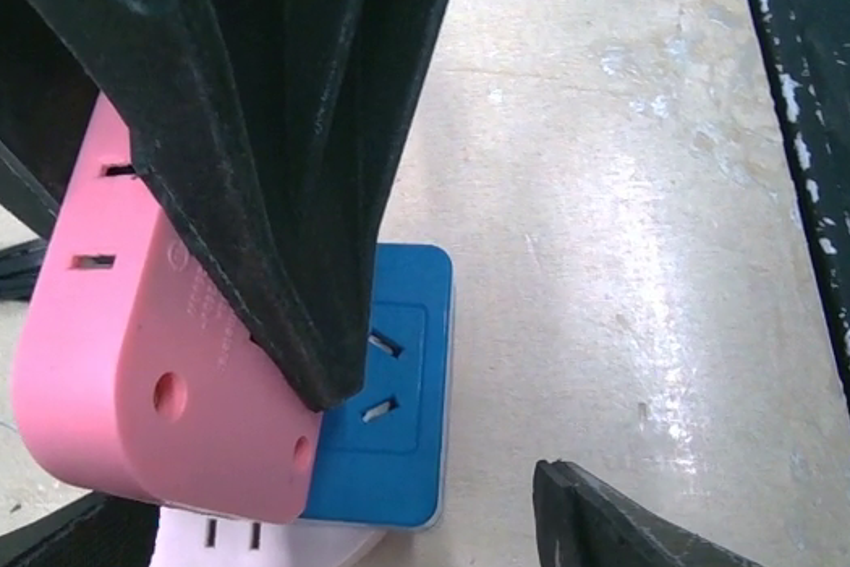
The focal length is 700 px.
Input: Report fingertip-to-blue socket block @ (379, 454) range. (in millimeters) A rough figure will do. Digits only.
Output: 16
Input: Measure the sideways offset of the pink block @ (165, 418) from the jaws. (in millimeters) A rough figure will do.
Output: left 20
